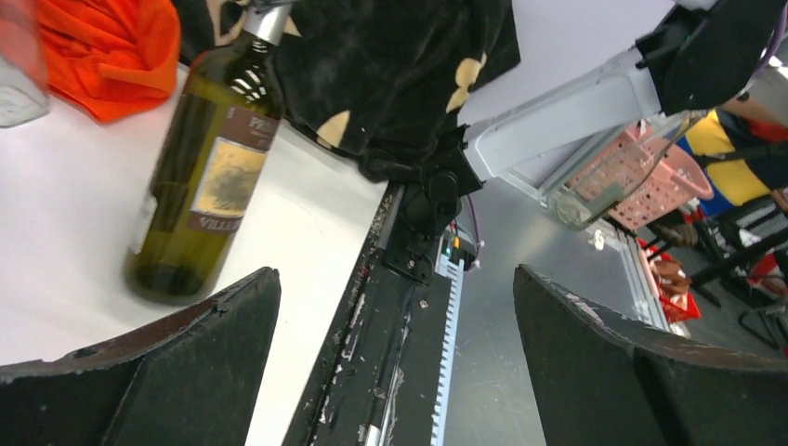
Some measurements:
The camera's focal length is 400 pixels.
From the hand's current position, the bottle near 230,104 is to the left.
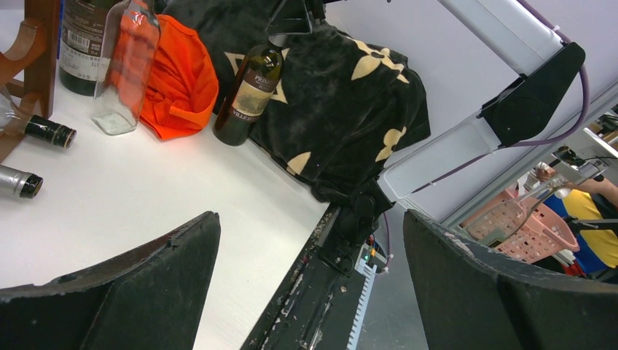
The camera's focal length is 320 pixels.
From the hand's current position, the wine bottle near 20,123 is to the left.
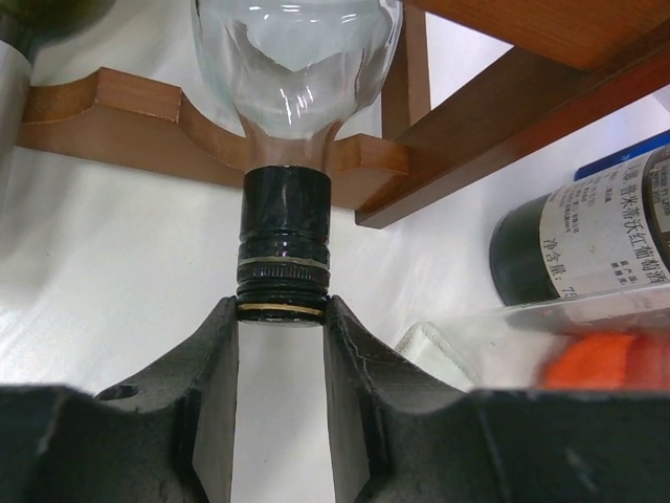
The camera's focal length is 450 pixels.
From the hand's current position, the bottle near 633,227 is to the right.
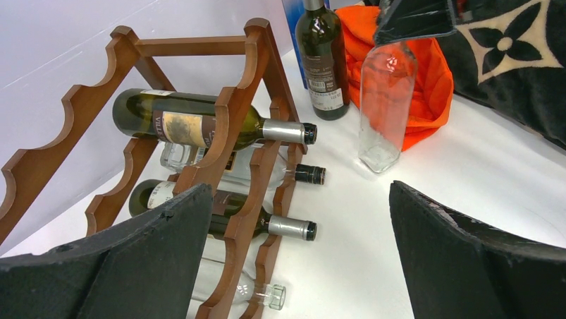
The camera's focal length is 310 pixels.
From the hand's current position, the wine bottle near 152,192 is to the left.
